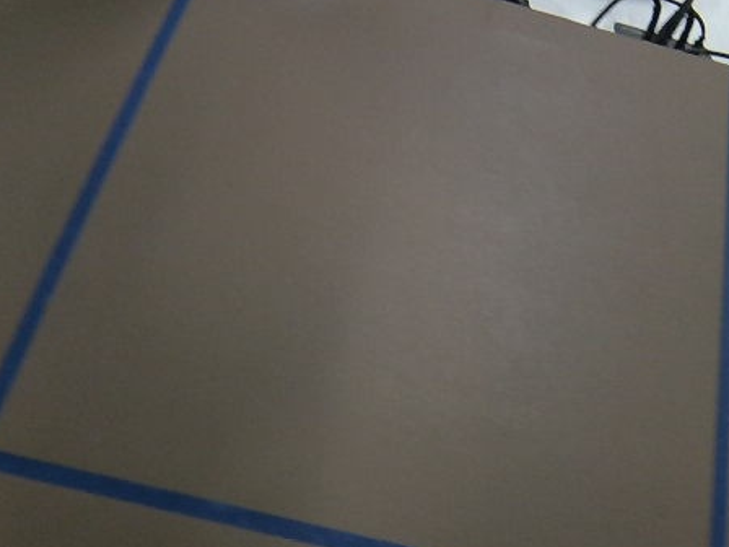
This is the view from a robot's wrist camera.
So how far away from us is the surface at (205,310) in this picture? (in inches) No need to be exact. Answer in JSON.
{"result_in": 16}
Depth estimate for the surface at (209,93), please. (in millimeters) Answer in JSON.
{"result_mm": 481}
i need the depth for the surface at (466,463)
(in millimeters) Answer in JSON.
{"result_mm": 404}
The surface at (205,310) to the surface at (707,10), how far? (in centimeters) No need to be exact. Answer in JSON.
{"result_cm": 60}
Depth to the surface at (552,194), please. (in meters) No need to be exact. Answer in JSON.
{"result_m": 0.49}
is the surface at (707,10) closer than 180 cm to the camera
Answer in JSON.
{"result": true}
